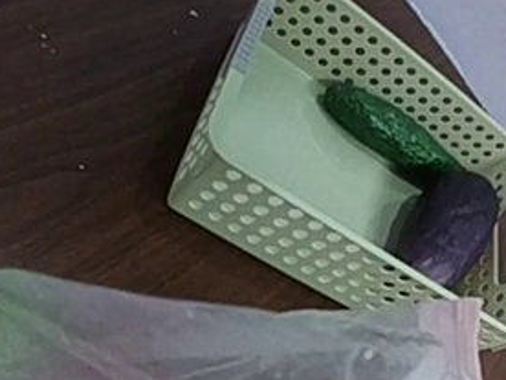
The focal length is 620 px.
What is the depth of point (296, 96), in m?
0.512
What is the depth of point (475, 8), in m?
0.731
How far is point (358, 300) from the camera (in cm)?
43.8
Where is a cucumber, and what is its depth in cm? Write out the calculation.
Pixel: (378, 123)
Edges: (330, 86), (440, 171)
Size in pixels = sqrt((440 - 330)^2 + (171 - 86)^2) = 139 px
True size ≈ 12.2 cm
Distance from the camera = focal length * true size / size in pixels = 620 * 12.2 / 139 = 54.4 cm
